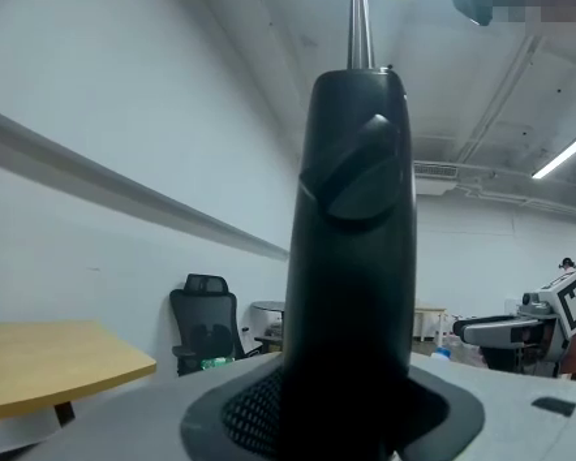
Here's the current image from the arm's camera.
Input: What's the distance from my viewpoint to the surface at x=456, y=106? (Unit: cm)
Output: 190.6 cm
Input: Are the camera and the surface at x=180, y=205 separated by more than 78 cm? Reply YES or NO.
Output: YES
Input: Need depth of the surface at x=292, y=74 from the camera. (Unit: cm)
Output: 194.1 cm
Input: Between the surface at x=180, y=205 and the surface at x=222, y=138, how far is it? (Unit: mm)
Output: 747 mm
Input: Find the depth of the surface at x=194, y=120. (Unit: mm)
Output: 1455 mm
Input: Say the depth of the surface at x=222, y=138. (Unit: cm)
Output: 176.6 cm
